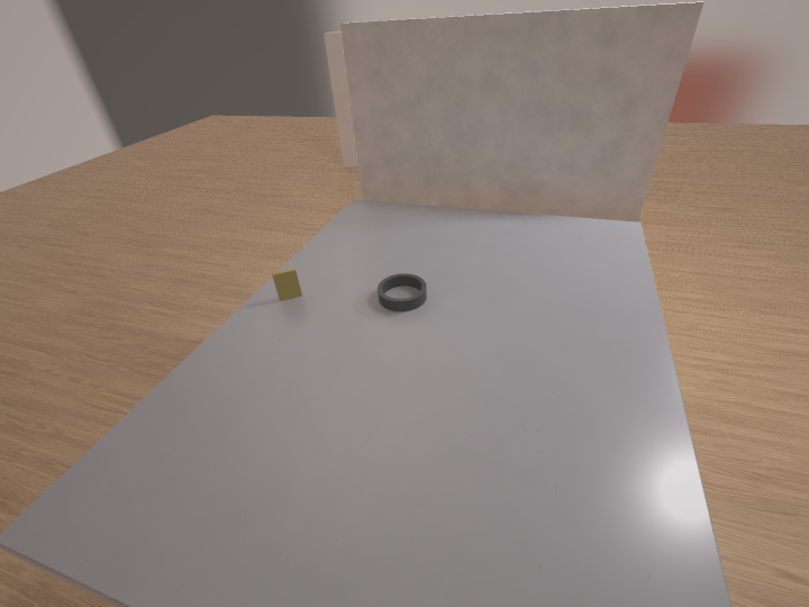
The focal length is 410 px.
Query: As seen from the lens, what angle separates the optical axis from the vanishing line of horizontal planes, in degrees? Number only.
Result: 37
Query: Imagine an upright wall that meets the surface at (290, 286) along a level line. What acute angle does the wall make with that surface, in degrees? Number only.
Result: 0
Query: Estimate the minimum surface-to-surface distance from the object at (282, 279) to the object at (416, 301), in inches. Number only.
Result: 6
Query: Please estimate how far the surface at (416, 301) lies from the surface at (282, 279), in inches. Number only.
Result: 10
